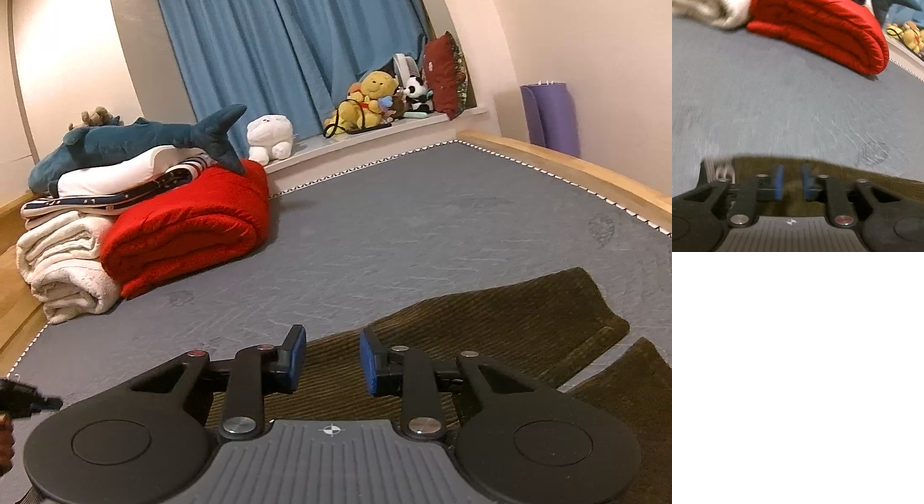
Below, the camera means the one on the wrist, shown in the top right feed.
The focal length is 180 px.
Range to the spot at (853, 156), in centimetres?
Looks like 39.8 centimetres.
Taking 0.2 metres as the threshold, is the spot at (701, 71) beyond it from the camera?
Yep
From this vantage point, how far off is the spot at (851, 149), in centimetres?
I'd estimate 41.0 centimetres.
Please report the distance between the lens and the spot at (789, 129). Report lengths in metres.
Approximately 0.390 metres.
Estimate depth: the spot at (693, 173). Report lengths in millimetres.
The camera is 251 millimetres from the spot at (693, 173).
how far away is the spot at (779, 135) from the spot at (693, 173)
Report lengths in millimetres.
Approximately 189 millimetres.
